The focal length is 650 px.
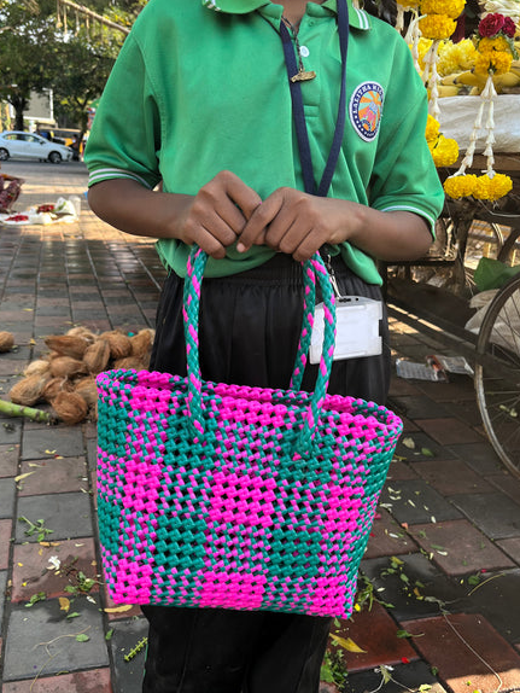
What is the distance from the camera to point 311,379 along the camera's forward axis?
1.16m

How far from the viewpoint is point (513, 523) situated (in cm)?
275

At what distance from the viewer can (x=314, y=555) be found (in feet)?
3.42

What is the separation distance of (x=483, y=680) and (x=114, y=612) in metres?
1.12

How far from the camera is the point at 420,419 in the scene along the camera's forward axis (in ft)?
12.1

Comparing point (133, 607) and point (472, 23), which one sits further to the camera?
point (472, 23)

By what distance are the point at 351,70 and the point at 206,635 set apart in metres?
1.03

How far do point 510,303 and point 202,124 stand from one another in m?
2.52

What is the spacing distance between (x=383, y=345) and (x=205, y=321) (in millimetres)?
352

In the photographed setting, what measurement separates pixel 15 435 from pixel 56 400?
0.29 meters

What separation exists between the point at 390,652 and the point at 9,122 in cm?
5829

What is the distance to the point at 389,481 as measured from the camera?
9.91 ft

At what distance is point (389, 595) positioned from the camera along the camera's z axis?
7.39 feet

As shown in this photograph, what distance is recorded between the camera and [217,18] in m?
1.05

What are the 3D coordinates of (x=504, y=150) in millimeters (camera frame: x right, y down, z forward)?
(973, -780, 2622)

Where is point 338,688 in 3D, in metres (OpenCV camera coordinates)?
(0.22, 0.95, 1.83)

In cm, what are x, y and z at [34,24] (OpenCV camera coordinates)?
(-681, -970, 1932)

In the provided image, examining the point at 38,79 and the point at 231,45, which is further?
the point at 38,79

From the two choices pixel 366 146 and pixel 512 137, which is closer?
pixel 366 146

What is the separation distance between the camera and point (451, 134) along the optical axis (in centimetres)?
275

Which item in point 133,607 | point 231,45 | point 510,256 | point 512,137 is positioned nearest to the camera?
point 231,45

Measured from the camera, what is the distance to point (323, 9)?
109 cm

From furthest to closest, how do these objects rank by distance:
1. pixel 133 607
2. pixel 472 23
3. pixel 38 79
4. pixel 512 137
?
1. pixel 38 79
2. pixel 472 23
3. pixel 512 137
4. pixel 133 607
